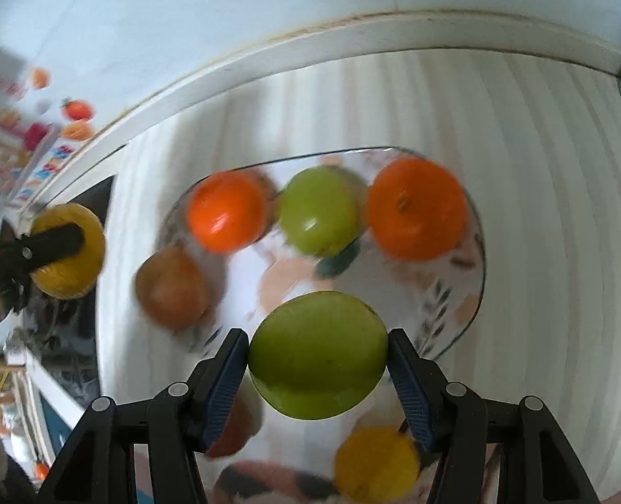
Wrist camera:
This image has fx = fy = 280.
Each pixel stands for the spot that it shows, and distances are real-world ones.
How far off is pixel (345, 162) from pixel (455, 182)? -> around 0.08 m
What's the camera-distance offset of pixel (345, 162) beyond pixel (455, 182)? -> around 0.06 m
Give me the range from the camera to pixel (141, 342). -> around 0.27 m
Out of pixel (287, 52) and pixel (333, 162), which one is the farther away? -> pixel (287, 52)
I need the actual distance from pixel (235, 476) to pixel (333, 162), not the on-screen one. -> around 0.30 m
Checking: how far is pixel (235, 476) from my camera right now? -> around 0.20 m
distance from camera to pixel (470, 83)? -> around 0.19 m
